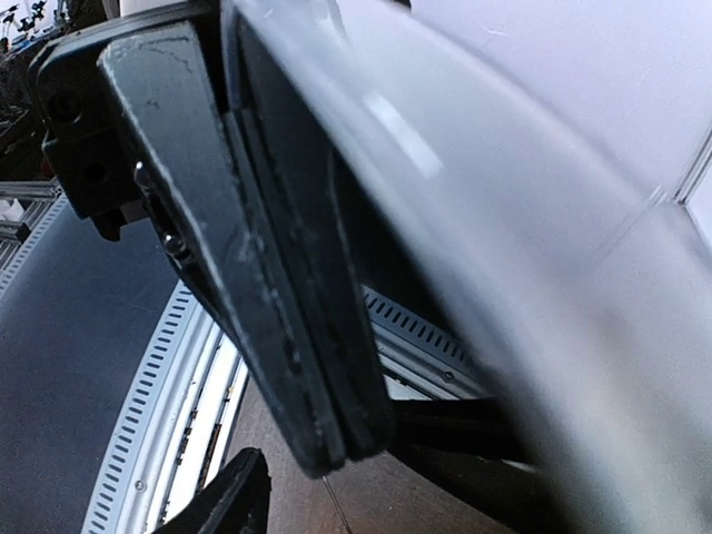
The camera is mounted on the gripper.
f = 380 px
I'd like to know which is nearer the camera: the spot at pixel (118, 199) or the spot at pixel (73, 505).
the spot at pixel (118, 199)
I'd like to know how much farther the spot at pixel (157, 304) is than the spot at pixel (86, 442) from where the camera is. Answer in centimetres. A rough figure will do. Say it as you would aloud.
eleven centimetres
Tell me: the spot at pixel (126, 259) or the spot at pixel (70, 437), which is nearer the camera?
the spot at pixel (70, 437)
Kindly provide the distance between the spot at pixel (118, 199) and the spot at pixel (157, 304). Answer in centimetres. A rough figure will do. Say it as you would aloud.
thirty-eight centimetres
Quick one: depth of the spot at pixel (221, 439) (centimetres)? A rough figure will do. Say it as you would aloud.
thirty-two centimetres
